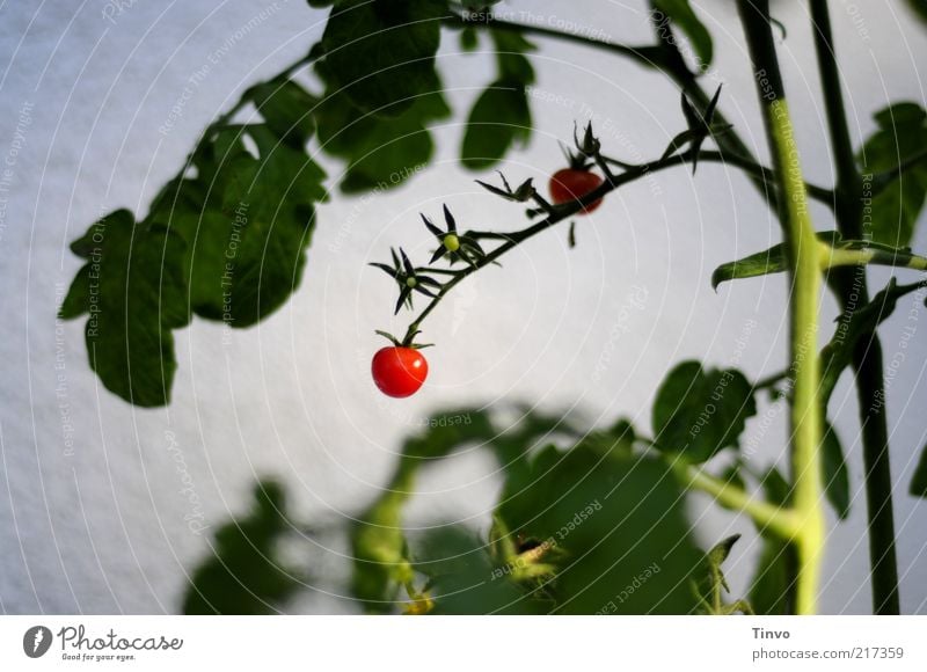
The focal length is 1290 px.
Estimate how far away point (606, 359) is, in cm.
52.4
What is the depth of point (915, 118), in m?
0.523
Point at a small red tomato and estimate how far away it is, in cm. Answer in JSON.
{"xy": [399, 371], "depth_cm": 47.6}
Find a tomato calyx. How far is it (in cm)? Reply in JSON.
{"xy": [453, 242], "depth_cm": 47.0}
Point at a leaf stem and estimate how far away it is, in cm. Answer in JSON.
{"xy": [741, 501], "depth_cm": 52.2}
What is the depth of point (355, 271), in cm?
51.3
